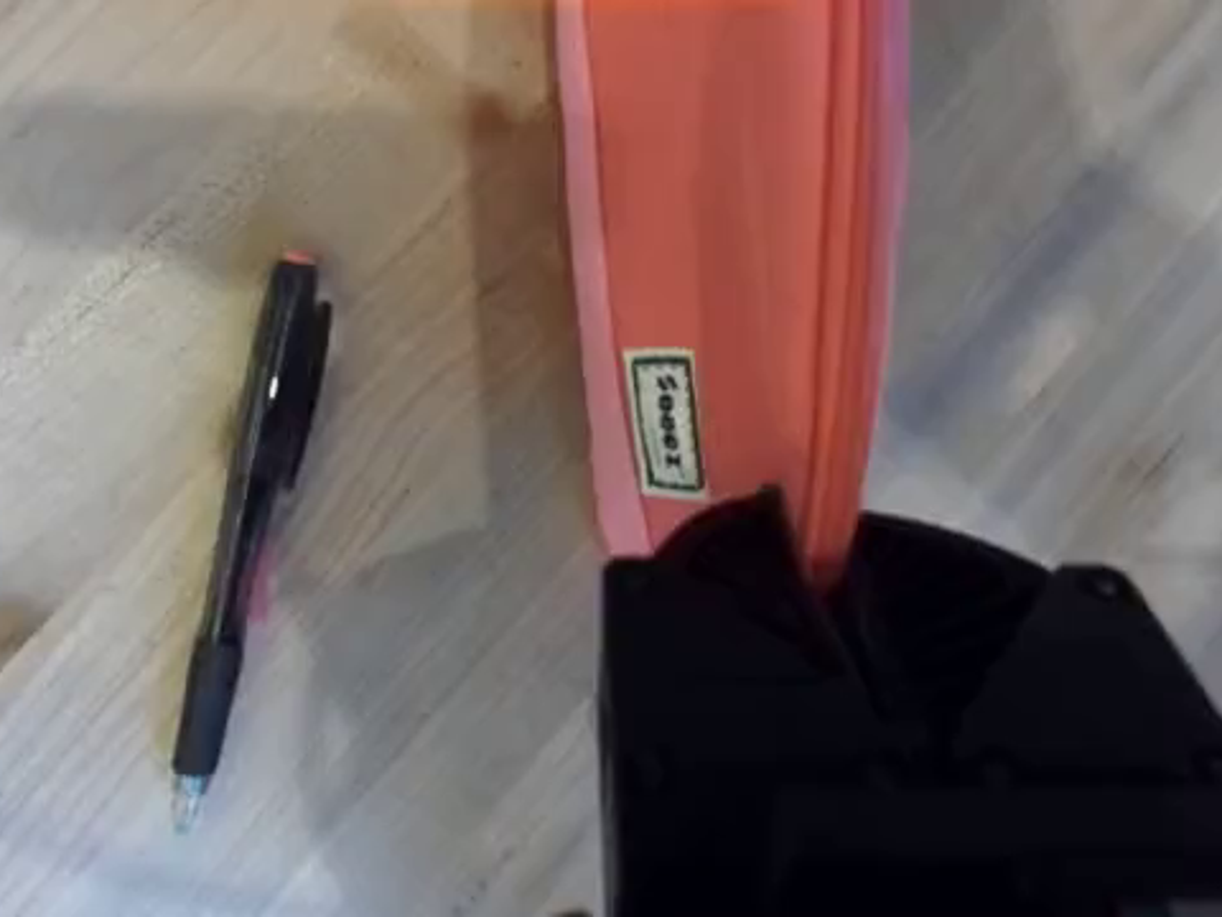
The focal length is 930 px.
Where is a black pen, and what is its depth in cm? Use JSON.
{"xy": [250, 533], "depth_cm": 22.5}
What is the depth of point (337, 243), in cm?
23.1
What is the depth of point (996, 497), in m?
0.317
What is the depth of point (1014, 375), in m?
0.312
